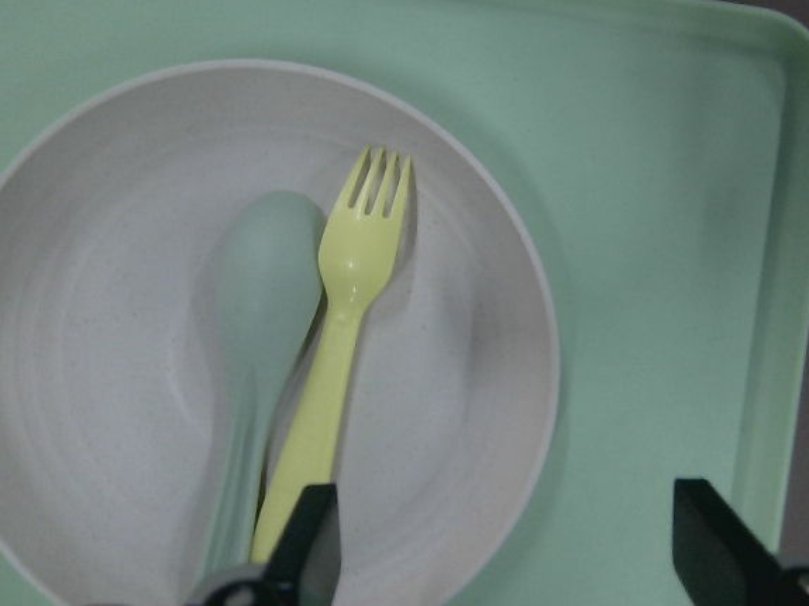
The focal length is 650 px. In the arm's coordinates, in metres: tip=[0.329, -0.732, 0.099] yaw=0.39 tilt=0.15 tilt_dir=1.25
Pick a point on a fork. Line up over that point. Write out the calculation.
Fork: at (361, 236)
Where the gripper would land: (465, 425)
Offset right in the image ≈ -0.038 m
Offset up in the image ≈ 0.071 m
Image right, in the arm's axes = (cos(yaw), sin(yaw)) = (cos(0.39), sin(0.39)) = (0.925, 0.380)
Image up, in the arm's axes = (-sin(yaw), cos(yaw)) = (-0.380, 0.925)
Move = offset right * image right + offset up * image up = -0.038 * (0.925, 0.380) + 0.071 * (-0.380, 0.925) = (-0.062, 0.051) m
New position = tip + move = (0.329, -0.732) + (-0.062, 0.051) = (0.267, -0.681) m
Length of the move = sqrt((-0.062)^2 + 0.051^2) = 0.080 m
Lined up before moving (within 0.02 m)? 0.080 >= 0.02, so no
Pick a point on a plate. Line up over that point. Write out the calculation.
Plate: at (120, 203)
Where the gripper would land: (465, 425)
Offset right in the image ≈ -0.120 m
Offset up in the image ≈ 0.083 m
Image right, in the arm's axes = (cos(yaw), sin(yaw)) = (cos(0.39), sin(0.39)) = (0.925, 0.380)
Image up, in the arm's axes = (-sin(yaw), cos(yaw)) = (-0.380, 0.925)
Move = offset right * image right + offset up * image up = -0.120 * (0.925, 0.380) + 0.083 * (-0.380, 0.925) = (-0.143, 0.031) m
New position = tip + move = (0.329, -0.732) + (-0.143, 0.031) = (0.186, -0.701) m
Length of the move = sqrt((-0.143)^2 + 0.031^2) = 0.146 m
Lined up before moving (within 0.02 m)? 0.146 >= 0.02, so no
